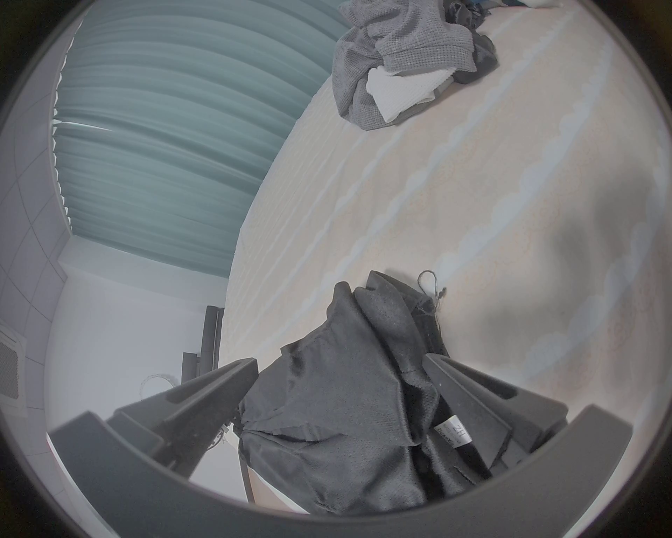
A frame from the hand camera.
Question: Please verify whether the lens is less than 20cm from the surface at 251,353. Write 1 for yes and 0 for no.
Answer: 0

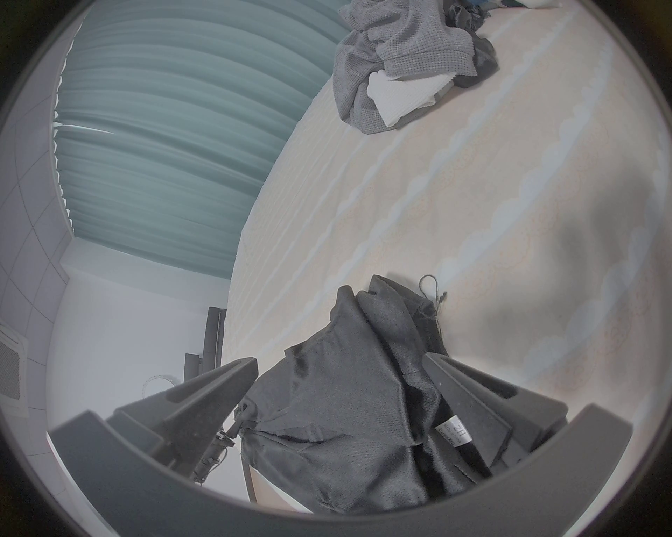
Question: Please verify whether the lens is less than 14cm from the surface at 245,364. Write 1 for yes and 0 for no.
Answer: 1

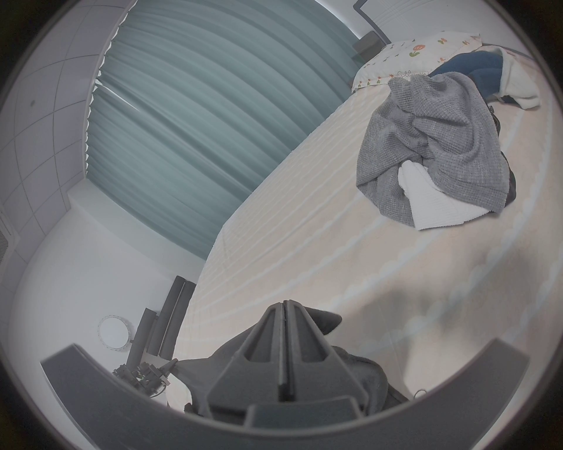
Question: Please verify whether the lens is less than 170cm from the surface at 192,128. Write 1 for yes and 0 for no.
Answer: 1

